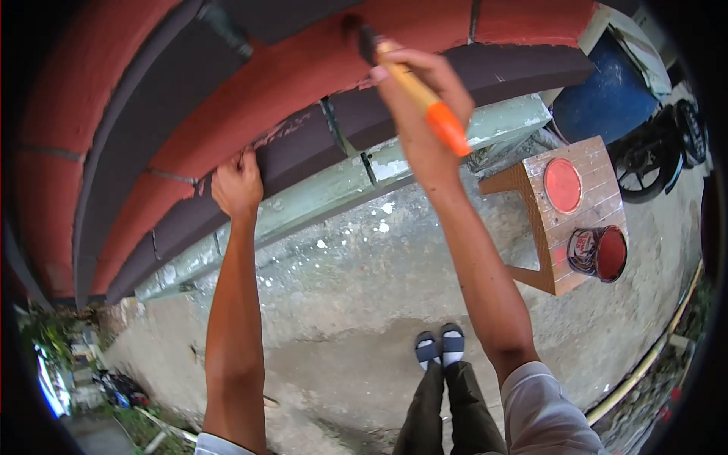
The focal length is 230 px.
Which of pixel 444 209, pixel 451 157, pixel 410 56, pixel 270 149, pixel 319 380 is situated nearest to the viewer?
pixel 410 56

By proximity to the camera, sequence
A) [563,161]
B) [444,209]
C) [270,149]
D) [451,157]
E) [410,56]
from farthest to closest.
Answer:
[563,161] > [270,149] > [444,209] > [451,157] > [410,56]

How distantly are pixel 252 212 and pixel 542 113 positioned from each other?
796mm

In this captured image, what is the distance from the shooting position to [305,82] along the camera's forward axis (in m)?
0.30

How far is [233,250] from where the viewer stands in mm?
293

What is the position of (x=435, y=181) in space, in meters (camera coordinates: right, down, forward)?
(0.069, -0.047, 0.217)

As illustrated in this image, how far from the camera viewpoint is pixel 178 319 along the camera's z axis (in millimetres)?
1375

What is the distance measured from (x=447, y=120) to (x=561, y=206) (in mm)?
644

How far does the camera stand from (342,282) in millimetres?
1153

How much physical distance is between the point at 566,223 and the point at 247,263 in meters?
0.83

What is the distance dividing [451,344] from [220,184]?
1097mm

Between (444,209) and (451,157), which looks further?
(444,209)

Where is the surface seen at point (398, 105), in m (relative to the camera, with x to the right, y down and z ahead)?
(0.031, -0.112, 0.190)

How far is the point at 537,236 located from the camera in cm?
59.3

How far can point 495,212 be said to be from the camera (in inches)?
38.01

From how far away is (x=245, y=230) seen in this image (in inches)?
12.65

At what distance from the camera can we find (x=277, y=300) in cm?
124.7

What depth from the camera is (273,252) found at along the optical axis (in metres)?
1.23

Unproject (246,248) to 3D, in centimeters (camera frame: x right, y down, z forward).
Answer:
(-17.5, 2.9, 31.3)

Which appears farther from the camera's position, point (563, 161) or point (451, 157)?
point (563, 161)

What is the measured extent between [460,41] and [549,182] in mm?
503

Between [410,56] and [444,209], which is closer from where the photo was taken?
[410,56]

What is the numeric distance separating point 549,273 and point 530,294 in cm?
47.6
